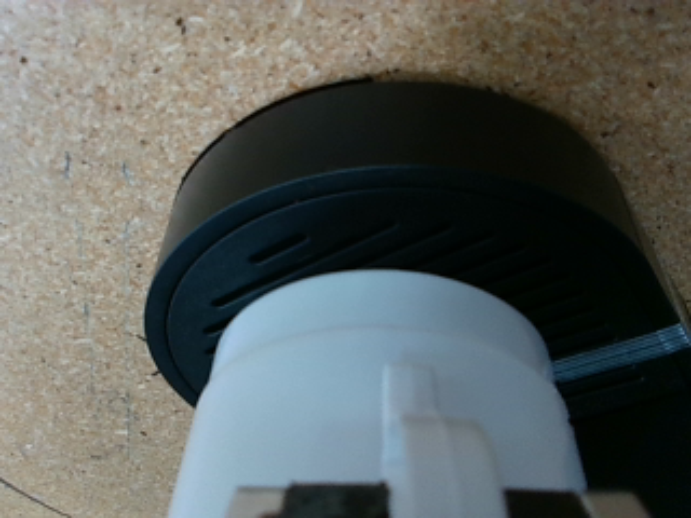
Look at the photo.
Which one is more distant from the lens: pixel (x=607, y=393) or pixel (x=368, y=76)? -> Pixel (x=607, y=393)
Estimate the true distance between pixel (x=633, y=346) and pixel (x=229, y=42). Measure in inches. No need to be exact. -> About 4 inches
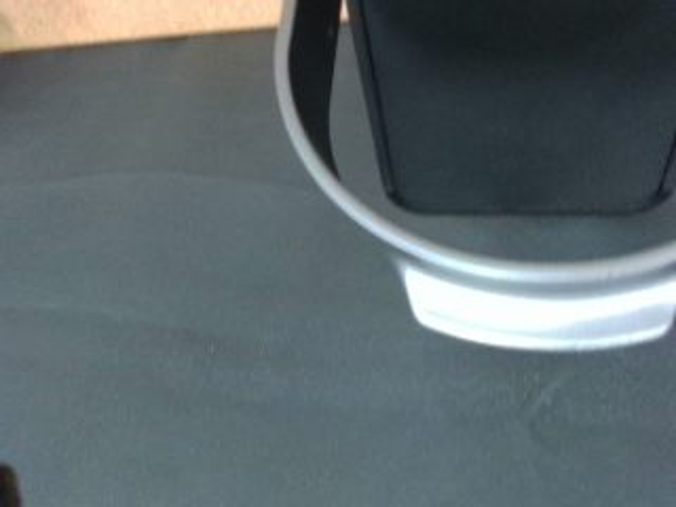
Which one is more distant from the lens: pixel (x=655, y=157) or pixel (x=229, y=239)? -> Pixel (x=229, y=239)
Estimate the true distance between pixel (x=641, y=30) and pixel (x=229, y=239). Measure in inches. No need to be exact. -> About 12 inches
